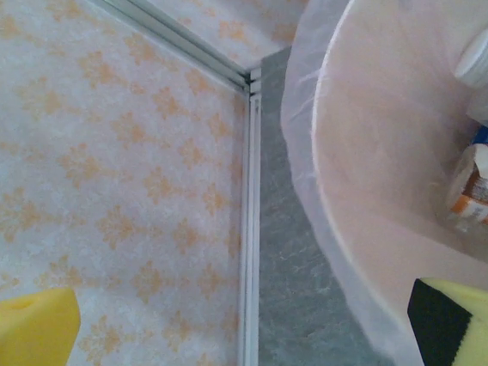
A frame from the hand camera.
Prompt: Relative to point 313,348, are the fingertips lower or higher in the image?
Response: higher

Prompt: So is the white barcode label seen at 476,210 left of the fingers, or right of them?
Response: right

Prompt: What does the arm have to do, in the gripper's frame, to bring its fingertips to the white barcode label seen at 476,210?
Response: right 0.171 m, down 0.061 m, forward 0.141 m

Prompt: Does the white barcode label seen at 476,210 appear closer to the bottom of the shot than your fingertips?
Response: no

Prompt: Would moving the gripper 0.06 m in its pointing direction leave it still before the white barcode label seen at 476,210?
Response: yes

